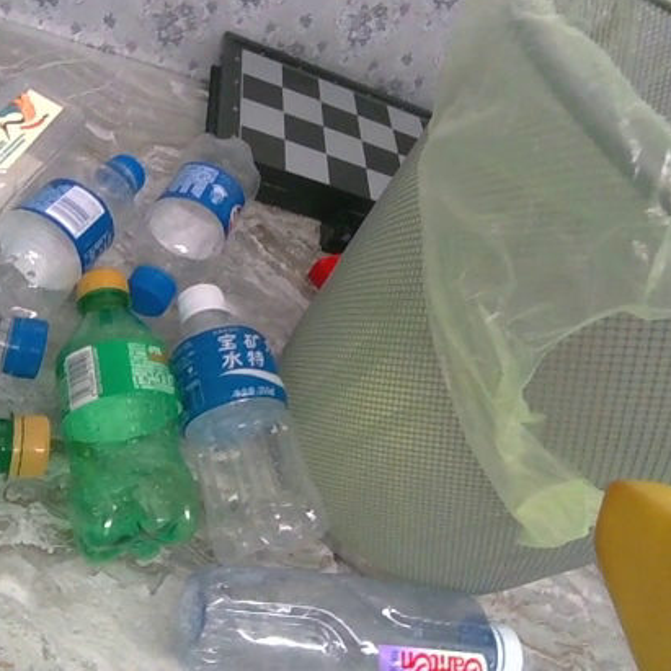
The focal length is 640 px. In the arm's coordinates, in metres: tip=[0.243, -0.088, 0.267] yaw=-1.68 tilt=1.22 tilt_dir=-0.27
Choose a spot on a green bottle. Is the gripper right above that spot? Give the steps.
Green bottle: pixel (118, 435)
Spot straight below the gripper: below the picture
Gap right in the picture ≈ 0.007 m
Gap up in the picture ≈ 0.116 m
Picture right, in the arm's axes = (cos(yaw), sin(yaw)) = (cos(-1.68), sin(-1.68)) = (-0.109, -0.994)
Picture up, in the arm's axes = (-sin(yaw), cos(yaw)) = (0.994, -0.109)
Move = gap right × picture right + gap up × picture up = 0.007 × (-0.109, -0.994) + 0.116 × (0.994, -0.109) = (0.115, -0.020) m
Goal = tip + move = (0.243, -0.088) + (0.115, -0.020) = (0.358, -0.108) m
Distance to move = √(0.115² + (-0.020)²) = 0.117 m
Lined up (within 0.02 m)? 0.117 ≥ 0.02, so no
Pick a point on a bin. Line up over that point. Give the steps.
Bin: pixel (469, 376)
Spot straight below the gripper: below the picture
Gap right in the picture ≈ 0.112 m
Gap up in the picture ≈ 0.099 m
Picture right, in the arm's axes = (cos(yaw), sin(yaw)) = (cos(-1.68), sin(-1.68)) = (-0.109, -0.994)
Picture up, in the arm's axes = (-sin(yaw), cos(yaw)) = (0.994, -0.109)
Move = gap right × picture right + gap up × picture up = 0.112 × (-0.109, -0.994) + 0.099 × (0.994, -0.109) = (0.086, -0.122) m
Goal = tip + move = (0.243, -0.088) + (0.086, -0.122) = (0.329, -0.210) m
Distance to move = √(0.086² + (-0.122)²) = 0.149 m
Lined up to begin with (within 0.02 m)? 0.149 ≥ 0.02, so no
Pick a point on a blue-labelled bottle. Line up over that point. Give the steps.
Blue-labelled bottle: pixel (240, 435)
Spot straight below the gripper: below the picture
Gap right in the picture ≈ 0.070 m
Gap up in the picture ≈ 0.128 m
Picture right, in the arm's axes = (cos(yaw), sin(yaw)) = (cos(-1.68), sin(-1.68)) = (-0.109, -0.994)
Picture up, in the arm's axes = (-sin(yaw), cos(yaw)) = (0.994, -0.109)
Move = gap right × picture right + gap up × picture up = 0.070 × (-0.109, -0.994) + 0.128 × (0.994, -0.109) = (0.120, -0.084) m
Goal = tip + move = (0.243, -0.088) + (0.120, -0.084) = (0.363, -0.172) m
Distance to move = √(0.120² + (-0.084)²) = 0.146 m
Lined up to begin with (within 0.02 m)? 0.146 ≥ 0.02, so no
